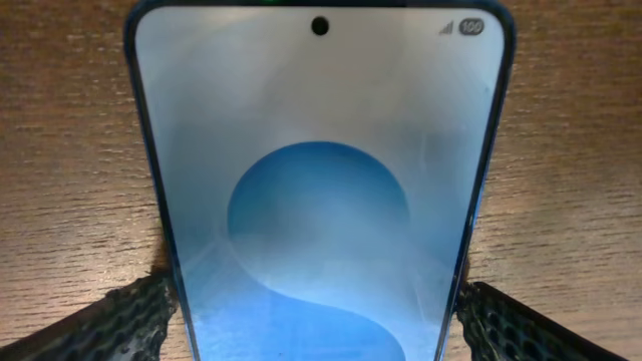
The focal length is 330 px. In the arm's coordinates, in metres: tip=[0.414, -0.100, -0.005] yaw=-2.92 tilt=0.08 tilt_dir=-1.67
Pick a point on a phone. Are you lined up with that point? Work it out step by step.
Phone: pixel (319, 101)
Where the gripper would land: (318, 296)
Error right in the picture ≈ -0.001 m
Error up in the picture ≈ 0.057 m
Picture right, in the arm's axes = (cos(yaw), sin(yaw)) = (cos(-2.92), sin(-2.92)) = (-0.976, -0.220)
Picture up, in the arm's axes = (-sin(yaw), cos(yaw)) = (0.220, -0.976)
Move = error right × picture right + error up × picture up = -0.001 × (-0.976, -0.220) + 0.057 × (0.220, -0.976) = (0.014, -0.055) m
Goal = tip + move = (0.414, -0.100) + (0.014, -0.055) = (0.428, -0.155) m
Length of the move = √(0.014² + (-0.055)²) = 0.057 m
Lined up (within 0.02 m)? 0.057 ≥ 0.02, so no
